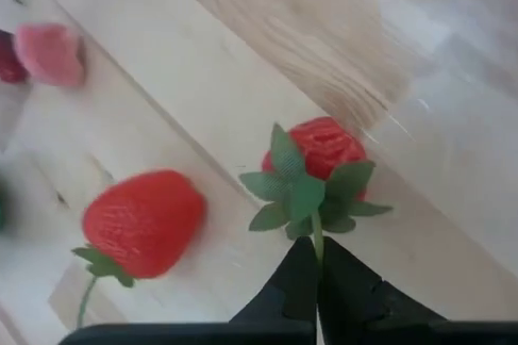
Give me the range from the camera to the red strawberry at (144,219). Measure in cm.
I'd say 12.4 cm.

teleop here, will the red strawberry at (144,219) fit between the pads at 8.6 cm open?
Yes.

